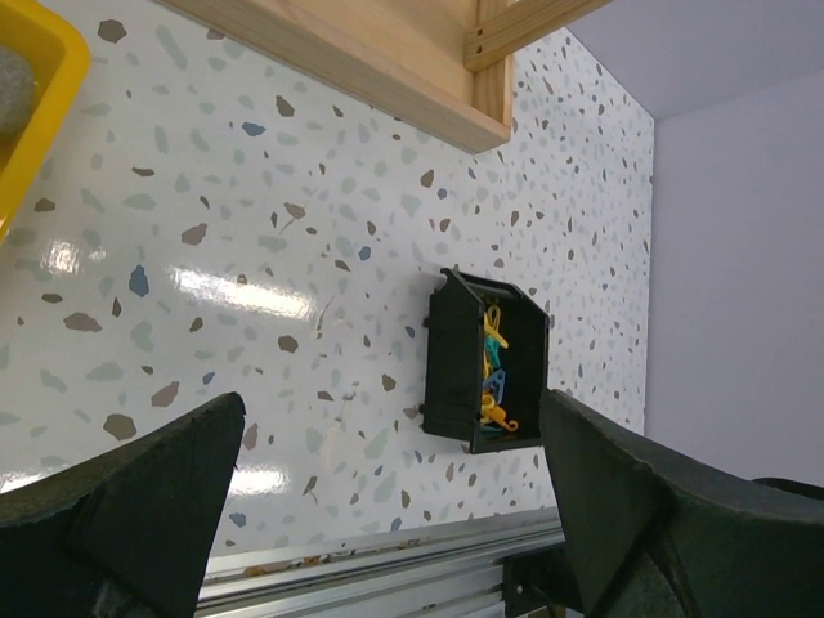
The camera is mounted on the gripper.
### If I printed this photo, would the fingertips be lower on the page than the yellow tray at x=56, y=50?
Yes

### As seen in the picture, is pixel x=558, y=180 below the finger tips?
No

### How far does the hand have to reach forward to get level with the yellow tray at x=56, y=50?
21.0 centimetres

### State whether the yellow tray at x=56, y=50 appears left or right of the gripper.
Left

